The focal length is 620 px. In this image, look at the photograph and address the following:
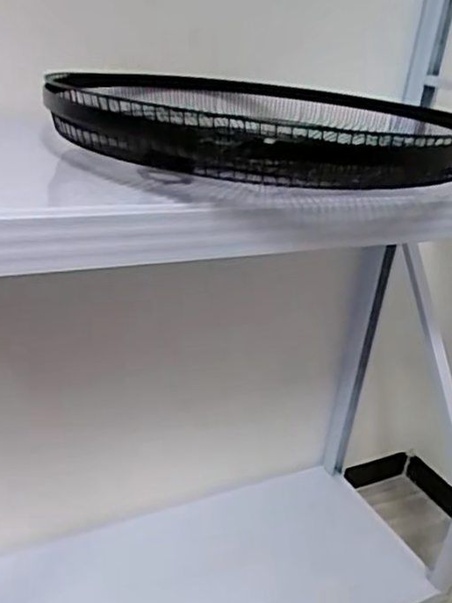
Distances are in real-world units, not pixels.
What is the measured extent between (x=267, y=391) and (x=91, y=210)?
0.91m

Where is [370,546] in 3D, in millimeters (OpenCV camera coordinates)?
(286, 483, 1196)

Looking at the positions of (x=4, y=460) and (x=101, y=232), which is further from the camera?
(x=4, y=460)

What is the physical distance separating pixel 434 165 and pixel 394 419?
1003 millimetres

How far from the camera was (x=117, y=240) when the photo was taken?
544mm

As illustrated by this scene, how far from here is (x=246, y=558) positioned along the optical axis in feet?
3.77

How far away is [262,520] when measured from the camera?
1193 millimetres

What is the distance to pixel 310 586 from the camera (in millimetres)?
1115

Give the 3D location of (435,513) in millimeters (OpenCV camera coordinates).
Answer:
(533, 538, 1537)

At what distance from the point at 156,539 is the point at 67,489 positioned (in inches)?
7.59

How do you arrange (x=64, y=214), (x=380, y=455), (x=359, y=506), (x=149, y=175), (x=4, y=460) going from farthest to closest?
(x=380, y=455)
(x=359, y=506)
(x=4, y=460)
(x=149, y=175)
(x=64, y=214)

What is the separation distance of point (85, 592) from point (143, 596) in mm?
103

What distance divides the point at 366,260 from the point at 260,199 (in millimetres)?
636

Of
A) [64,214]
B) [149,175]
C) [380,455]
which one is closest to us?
[64,214]

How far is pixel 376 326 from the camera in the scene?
1.34 metres

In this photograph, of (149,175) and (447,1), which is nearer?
(149,175)

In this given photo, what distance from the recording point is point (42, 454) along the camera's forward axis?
1.12 m

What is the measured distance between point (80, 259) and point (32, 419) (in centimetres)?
63.3

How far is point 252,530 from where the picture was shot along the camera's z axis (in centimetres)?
117.9

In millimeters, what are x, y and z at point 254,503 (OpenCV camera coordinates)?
(58, 403, 1222)

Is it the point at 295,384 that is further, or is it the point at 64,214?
the point at 295,384

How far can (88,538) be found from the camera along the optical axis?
3.798 feet

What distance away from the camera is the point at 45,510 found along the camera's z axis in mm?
1149
